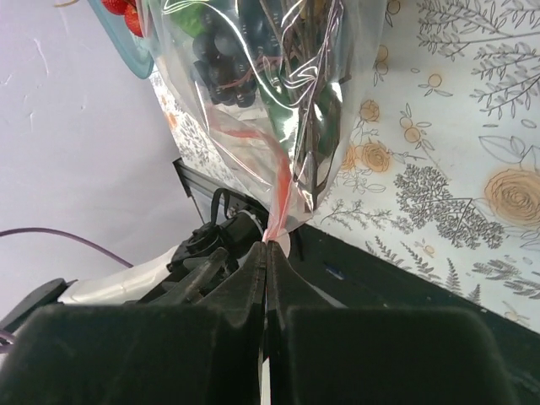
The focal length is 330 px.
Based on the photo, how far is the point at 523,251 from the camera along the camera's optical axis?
21.4cm

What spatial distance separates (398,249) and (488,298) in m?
0.080

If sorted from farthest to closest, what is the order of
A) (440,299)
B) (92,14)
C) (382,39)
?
1. (92,14)
2. (440,299)
3. (382,39)

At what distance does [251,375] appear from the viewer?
6.0cm

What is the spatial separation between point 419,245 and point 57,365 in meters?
0.295

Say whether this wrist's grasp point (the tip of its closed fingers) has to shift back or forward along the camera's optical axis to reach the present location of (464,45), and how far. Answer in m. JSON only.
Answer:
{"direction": "forward", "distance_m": 0.032}

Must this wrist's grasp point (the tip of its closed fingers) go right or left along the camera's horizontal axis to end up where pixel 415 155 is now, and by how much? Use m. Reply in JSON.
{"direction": "right", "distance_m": 0.108}

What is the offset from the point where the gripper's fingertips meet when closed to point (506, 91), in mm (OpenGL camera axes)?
(129, 81, -28)

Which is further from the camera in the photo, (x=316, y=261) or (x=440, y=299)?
(x=316, y=261)

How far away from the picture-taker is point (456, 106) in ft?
0.662

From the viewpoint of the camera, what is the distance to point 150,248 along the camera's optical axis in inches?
30.66

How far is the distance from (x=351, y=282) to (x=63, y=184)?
55.9 cm

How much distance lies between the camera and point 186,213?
0.806m

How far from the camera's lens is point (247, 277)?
100 mm

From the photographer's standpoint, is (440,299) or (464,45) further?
(440,299)

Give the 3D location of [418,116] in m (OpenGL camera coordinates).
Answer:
(0.102, 0.061, -0.225)

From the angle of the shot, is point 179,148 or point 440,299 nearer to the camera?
point 440,299

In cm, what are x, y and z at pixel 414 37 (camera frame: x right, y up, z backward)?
(8.8, 10.3, -20.1)

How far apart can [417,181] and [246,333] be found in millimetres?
242

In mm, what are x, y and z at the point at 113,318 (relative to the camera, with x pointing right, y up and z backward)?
(-16, -11, -34)

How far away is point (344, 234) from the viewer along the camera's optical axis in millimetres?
366

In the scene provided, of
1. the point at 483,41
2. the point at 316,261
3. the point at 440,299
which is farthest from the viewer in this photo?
the point at 316,261

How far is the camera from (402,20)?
0.662ft

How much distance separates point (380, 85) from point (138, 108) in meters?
0.565

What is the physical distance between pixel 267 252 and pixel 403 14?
17.3cm

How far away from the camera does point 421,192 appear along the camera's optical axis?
0.256 m

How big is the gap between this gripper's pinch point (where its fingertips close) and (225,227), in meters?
0.360
